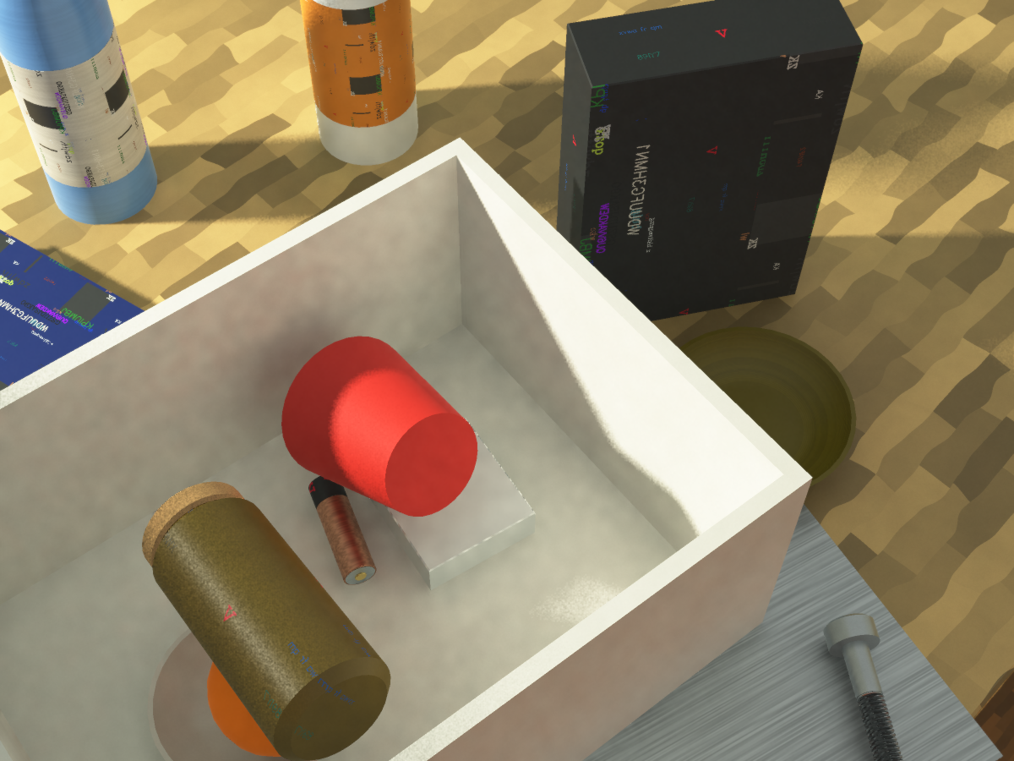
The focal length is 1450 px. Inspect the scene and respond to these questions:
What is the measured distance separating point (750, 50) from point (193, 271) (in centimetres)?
43.0

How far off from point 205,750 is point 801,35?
0.531 m

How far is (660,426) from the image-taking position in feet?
2.713

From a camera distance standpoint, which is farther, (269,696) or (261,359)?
(261,359)

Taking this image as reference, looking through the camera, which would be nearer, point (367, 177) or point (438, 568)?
point (438, 568)

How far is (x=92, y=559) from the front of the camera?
2.937 feet

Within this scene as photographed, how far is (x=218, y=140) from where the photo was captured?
1103 mm

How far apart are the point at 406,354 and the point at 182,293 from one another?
0.213 meters

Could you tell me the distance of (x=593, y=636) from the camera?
686 millimetres

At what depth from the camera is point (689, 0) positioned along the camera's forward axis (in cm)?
119.6

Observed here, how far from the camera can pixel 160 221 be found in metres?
1.057

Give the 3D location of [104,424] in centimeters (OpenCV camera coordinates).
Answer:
(-22.9, 2.5, 82.2)

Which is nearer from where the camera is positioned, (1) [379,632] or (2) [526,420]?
(1) [379,632]

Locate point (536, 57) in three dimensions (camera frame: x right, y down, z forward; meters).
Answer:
(0.023, -0.257, 1.156)

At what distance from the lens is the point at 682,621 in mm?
763

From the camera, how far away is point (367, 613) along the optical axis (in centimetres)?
87.5

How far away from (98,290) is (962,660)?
607 mm
